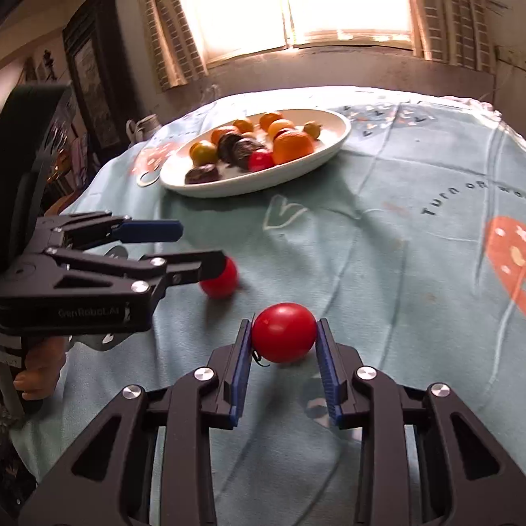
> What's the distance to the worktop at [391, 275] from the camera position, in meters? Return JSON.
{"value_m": 0.153}
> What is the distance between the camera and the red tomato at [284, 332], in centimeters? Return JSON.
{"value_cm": 10.7}
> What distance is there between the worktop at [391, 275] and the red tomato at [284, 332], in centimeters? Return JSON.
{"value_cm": 8.6}
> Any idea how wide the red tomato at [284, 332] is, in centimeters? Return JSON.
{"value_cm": 3.1}
